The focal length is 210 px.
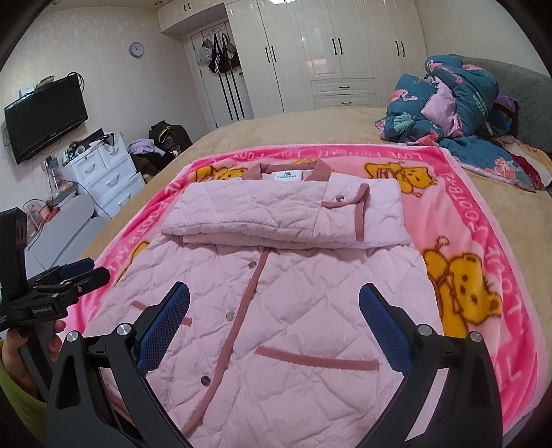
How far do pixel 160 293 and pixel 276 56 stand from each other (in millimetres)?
2714

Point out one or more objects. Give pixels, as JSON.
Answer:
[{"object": "yellow-green sleeve", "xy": [14, 389]}]

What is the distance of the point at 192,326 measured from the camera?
261 mm

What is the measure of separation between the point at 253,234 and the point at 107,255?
48.6 centimetres

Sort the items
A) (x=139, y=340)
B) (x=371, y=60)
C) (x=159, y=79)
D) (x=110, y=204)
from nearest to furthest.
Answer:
1. (x=139, y=340)
2. (x=110, y=204)
3. (x=371, y=60)
4. (x=159, y=79)

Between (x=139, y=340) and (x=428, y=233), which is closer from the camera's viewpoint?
(x=139, y=340)

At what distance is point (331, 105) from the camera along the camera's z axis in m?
2.265

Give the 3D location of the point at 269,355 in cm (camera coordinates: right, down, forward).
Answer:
(-0.6, 15.2, 21.5)

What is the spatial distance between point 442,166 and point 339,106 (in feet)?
7.149

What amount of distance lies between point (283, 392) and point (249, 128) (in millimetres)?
1461

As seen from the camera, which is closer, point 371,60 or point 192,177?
point 192,177

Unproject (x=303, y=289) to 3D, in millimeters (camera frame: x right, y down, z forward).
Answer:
(40, 89, 286)

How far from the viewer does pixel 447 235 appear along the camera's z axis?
311mm

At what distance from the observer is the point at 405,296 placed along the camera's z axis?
0.755 ft

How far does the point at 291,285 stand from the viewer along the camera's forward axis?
0.974 feet

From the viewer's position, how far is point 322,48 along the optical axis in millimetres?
1780

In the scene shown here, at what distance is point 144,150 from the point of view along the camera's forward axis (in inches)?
60.76

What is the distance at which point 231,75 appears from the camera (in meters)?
2.643
